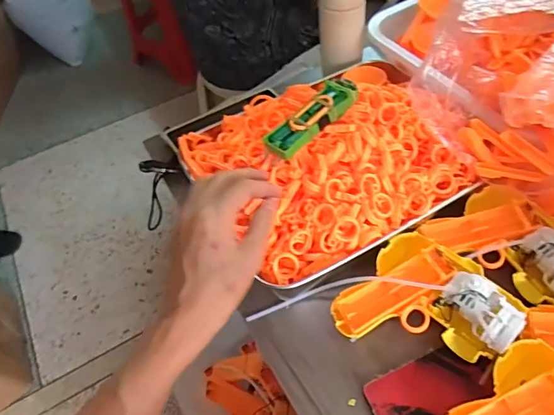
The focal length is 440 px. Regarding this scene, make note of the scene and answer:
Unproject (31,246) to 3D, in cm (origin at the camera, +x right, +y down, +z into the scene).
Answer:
(-73.2, 11.8, 137.8)

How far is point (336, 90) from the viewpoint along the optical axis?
448mm

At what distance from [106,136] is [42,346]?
0.75 metres

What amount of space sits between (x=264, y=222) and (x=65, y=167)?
4.635 ft

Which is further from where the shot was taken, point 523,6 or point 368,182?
point 368,182

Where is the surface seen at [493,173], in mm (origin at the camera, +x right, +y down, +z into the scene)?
(217, -34, 433)

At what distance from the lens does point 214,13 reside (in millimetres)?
920

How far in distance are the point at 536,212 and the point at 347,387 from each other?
24.9 centimetres

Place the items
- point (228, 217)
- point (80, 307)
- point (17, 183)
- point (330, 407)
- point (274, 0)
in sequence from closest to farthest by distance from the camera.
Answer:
point (228, 217)
point (330, 407)
point (274, 0)
point (80, 307)
point (17, 183)

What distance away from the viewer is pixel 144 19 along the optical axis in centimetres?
187.4

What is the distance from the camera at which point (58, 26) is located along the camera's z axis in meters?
1.80

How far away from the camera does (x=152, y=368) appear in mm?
305

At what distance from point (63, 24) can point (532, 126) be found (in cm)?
185.8

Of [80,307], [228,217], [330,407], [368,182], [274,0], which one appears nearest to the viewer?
[228,217]

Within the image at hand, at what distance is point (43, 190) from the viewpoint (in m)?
1.51

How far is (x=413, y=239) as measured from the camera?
1.401 ft

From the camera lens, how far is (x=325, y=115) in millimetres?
432

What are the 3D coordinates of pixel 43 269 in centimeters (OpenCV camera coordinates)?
(-66.7, 17.8, 131.9)

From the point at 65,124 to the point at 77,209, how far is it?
398 millimetres

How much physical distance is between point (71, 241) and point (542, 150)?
1.32 metres

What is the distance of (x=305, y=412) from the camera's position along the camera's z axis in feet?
1.23

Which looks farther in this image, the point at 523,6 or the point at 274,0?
the point at 274,0

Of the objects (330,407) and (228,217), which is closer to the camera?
(228,217)
